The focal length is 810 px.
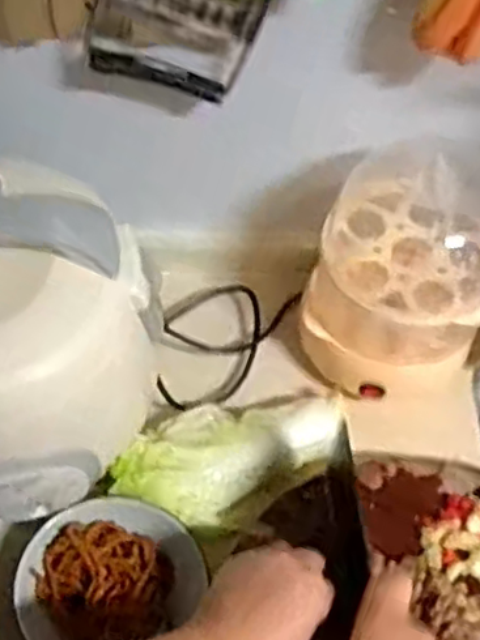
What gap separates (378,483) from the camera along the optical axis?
628mm

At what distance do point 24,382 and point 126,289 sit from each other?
0.093m

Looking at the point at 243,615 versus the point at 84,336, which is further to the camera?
the point at 84,336

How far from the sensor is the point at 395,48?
640mm

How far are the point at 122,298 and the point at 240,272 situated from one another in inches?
10.18

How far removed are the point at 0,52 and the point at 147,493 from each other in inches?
13.46

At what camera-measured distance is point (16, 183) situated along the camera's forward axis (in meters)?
0.564

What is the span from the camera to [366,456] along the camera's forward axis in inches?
25.41

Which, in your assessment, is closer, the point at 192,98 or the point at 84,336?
the point at 84,336

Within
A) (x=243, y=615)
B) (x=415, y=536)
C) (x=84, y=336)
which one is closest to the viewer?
(x=243, y=615)

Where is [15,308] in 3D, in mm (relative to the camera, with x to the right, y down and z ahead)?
(-143, -7, 509)

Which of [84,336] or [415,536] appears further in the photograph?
[415,536]

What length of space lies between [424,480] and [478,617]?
0.367 ft

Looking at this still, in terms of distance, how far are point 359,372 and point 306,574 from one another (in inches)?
9.22

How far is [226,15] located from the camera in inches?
22.40

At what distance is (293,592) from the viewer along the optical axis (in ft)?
1.570

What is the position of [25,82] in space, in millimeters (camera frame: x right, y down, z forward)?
(-165, -180, 630)

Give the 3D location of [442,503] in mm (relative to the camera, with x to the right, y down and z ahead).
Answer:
(152, 139, 615)

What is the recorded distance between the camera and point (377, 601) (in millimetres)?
480

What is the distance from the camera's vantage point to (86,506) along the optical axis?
59.6 centimetres

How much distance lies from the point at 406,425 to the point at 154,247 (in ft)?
0.905

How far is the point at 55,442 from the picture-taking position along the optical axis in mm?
531

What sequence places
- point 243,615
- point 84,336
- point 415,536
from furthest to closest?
point 415,536 → point 84,336 → point 243,615
